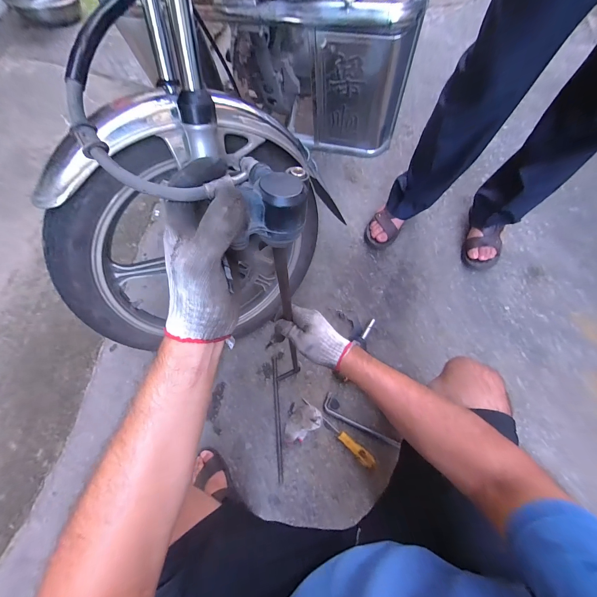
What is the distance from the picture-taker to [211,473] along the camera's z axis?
73.8cm

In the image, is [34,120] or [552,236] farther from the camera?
[34,120]

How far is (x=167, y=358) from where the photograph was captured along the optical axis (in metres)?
0.217

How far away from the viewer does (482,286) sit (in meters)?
0.891

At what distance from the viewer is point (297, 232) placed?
9.01 inches

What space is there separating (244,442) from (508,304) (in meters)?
0.935

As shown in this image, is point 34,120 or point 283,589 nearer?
point 283,589

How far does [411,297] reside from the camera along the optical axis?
2.904 feet

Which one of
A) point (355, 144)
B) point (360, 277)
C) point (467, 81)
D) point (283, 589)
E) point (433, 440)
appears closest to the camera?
point (433, 440)

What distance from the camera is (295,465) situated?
743mm

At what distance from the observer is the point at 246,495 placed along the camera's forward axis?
2.404ft

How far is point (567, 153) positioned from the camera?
0.605 meters

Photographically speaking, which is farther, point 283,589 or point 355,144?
point 355,144

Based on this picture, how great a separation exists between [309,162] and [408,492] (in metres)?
0.683

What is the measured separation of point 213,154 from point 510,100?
60.6 cm

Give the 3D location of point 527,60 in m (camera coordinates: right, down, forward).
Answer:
(0.413, -0.429, 0.481)

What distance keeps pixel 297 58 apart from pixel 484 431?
898mm

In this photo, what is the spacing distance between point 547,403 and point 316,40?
106.9 cm

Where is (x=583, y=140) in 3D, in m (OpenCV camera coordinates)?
(0.608, -0.336, 0.570)

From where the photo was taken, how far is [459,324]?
0.851 meters

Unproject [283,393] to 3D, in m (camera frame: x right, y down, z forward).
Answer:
(-0.046, 0.290, 0.816)

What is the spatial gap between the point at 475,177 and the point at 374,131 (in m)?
0.674

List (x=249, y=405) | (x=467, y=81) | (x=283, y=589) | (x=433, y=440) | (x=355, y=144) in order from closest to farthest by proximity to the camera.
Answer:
1. (x=433, y=440)
2. (x=283, y=589)
3. (x=467, y=81)
4. (x=355, y=144)
5. (x=249, y=405)
